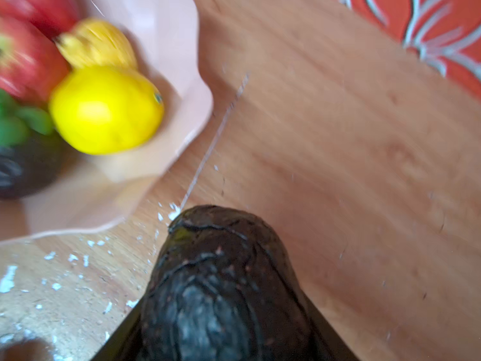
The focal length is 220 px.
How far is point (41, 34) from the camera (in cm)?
16.4
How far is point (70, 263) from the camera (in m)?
0.189
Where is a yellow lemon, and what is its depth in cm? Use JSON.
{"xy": [105, 105], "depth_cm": 15.2}
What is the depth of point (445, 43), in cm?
29.0
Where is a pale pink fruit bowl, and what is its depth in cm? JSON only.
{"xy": [94, 195], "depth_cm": 17.1}
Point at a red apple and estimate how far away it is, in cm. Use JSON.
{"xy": [2, 54], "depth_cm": 14.8}
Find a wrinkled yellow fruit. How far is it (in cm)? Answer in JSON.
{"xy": [96, 44], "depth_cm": 17.2}
